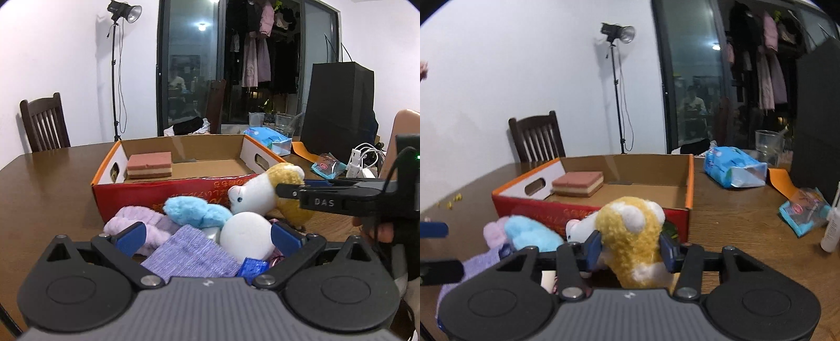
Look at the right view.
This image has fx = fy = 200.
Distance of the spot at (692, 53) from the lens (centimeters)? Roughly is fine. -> It's roughly 149 cm from the lens.
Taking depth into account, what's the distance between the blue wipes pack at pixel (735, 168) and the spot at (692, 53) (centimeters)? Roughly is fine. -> roughly 176 cm
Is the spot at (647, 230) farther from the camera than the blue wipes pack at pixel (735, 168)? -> No.
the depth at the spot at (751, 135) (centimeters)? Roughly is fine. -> Around 270 cm.
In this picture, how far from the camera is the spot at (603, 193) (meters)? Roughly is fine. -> Approximately 0.41 m.
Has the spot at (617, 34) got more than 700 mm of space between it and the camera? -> Yes.
